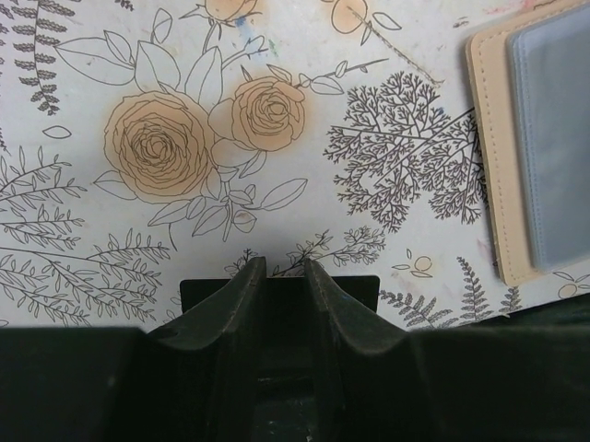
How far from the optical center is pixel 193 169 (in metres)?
0.135

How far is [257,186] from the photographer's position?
13.9cm

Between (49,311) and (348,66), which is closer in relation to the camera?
(348,66)

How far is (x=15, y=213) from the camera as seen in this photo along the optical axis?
136mm

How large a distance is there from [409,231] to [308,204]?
0.044 meters

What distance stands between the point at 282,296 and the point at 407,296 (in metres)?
0.056

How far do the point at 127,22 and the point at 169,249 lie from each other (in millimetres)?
81

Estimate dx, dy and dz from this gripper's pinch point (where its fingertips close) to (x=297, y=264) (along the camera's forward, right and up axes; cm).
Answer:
(0.3, 0.6, 0.1)

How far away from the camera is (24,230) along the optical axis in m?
0.139

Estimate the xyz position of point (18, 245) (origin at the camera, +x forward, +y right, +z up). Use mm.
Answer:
(141, -106, -8)

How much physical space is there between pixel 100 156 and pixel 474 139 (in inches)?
5.53

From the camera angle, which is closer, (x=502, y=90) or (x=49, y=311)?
(x=502, y=90)

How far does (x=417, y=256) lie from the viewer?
0.154 metres

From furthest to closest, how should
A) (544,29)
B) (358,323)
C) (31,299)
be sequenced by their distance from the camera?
(31,299) → (544,29) → (358,323)

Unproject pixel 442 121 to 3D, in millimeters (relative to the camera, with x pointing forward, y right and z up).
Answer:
(134, 58, 39)

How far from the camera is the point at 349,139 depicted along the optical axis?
0.135m

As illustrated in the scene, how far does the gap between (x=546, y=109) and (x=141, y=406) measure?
151 millimetres

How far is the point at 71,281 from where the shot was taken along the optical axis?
5.83 inches

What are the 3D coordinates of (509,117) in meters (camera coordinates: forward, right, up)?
(0.129, 0.080, 0.039)

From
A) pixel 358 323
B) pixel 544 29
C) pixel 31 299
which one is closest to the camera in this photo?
pixel 358 323

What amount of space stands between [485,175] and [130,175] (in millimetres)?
136

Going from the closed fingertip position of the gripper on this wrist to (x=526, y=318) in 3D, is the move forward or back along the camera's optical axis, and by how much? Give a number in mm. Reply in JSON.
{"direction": "forward", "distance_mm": 23}

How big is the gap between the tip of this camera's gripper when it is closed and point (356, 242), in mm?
32

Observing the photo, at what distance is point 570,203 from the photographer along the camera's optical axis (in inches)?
5.53

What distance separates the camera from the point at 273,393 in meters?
0.184

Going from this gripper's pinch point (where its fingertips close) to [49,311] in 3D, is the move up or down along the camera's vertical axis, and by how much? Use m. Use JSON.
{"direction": "down", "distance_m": 0.019}
